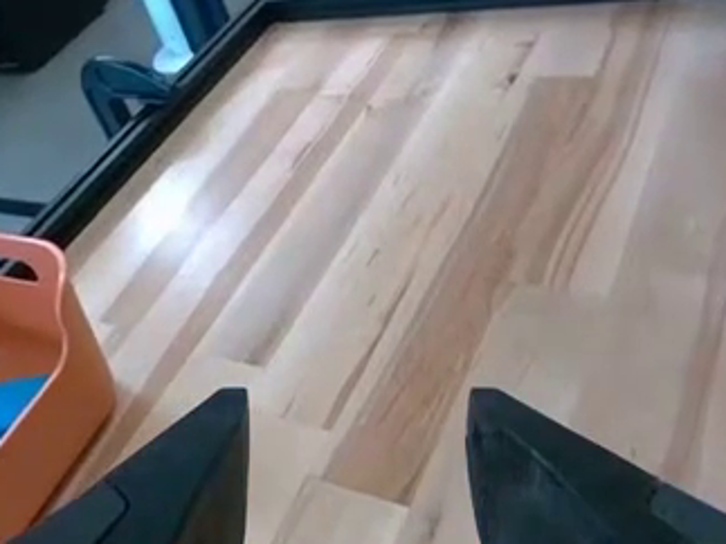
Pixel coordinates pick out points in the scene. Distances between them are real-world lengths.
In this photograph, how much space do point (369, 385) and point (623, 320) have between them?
0.11 m

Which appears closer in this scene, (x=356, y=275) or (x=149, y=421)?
(x=149, y=421)

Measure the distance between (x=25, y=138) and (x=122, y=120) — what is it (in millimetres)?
2451

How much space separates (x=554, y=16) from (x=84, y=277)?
345 millimetres

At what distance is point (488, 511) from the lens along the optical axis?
0.10 m

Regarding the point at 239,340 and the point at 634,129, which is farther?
the point at 634,129

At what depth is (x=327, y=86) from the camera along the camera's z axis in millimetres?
510

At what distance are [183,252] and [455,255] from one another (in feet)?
0.52

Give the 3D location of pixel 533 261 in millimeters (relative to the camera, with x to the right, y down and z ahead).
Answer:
(76, -4, 339)

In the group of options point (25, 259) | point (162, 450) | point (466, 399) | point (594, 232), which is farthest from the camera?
point (594, 232)

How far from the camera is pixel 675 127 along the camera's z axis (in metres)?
0.38

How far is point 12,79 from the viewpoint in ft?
10.46

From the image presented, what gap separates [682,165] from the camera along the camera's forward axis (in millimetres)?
361

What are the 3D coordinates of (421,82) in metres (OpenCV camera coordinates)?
(0.037, -0.123, 0.482)

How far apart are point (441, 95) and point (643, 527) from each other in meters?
0.42

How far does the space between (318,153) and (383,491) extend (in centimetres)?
24.0

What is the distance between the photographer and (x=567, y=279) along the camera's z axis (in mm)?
326

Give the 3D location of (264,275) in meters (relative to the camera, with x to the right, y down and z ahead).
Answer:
(-0.053, 0.002, 0.380)

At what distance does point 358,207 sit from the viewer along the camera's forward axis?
40.0cm

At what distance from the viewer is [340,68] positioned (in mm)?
524

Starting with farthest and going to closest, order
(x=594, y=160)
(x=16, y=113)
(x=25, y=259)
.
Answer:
1. (x=16, y=113)
2. (x=594, y=160)
3. (x=25, y=259)

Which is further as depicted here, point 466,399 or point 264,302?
point 264,302

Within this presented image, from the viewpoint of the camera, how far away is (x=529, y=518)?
84 millimetres
